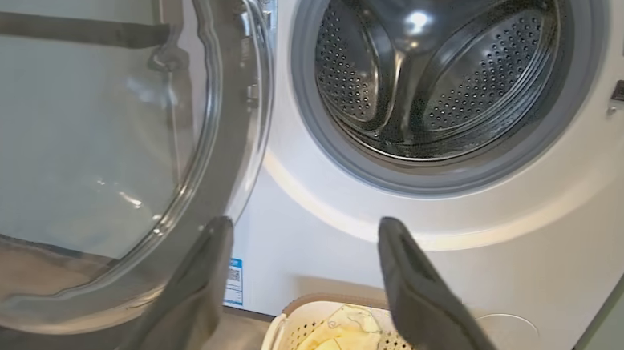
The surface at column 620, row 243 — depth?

Around 47.5 cm.

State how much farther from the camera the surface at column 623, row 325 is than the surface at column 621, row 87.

Around 13.4 cm deeper.

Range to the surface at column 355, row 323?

It's 56.2 cm away.

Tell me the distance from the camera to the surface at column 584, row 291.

Roughly 52.1 cm.

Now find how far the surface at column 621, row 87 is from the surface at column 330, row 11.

approx 31.9 cm

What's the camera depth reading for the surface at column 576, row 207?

It's about 46.4 cm away.

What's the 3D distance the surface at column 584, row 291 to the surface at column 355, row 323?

It comes to 31.1 cm.

